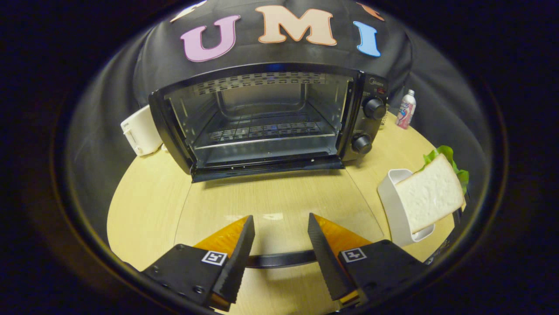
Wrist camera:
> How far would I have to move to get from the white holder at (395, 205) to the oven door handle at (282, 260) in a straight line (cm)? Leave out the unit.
18
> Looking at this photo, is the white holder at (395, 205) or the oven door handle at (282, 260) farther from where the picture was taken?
white holder
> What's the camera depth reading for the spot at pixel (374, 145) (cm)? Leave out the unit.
33
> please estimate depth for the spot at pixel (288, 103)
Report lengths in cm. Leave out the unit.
37
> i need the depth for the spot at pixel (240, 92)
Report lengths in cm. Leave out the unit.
33
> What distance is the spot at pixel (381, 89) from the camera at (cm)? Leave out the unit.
14
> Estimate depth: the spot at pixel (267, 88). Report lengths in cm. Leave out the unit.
33
